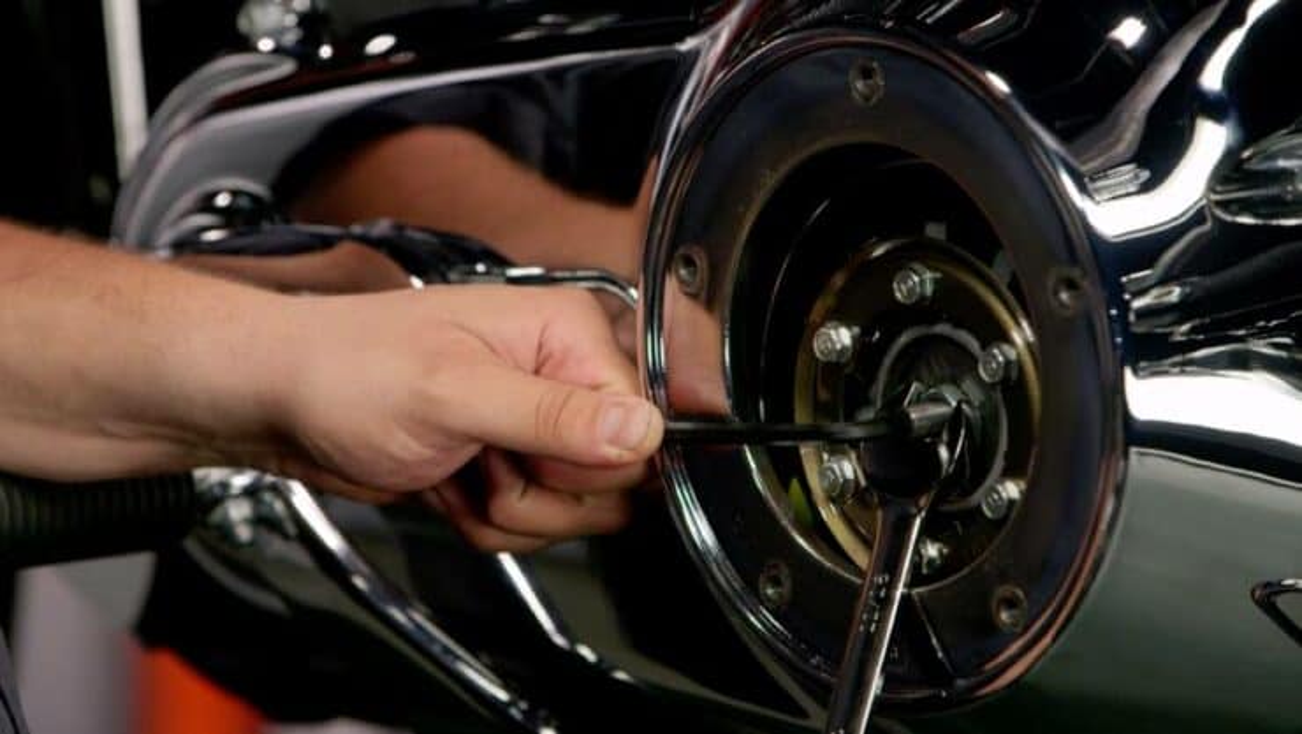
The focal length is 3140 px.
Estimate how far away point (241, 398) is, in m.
1.007
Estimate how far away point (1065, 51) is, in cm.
78.8
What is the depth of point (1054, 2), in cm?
79.6
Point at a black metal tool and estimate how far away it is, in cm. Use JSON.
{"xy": [813, 432], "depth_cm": 84.0}
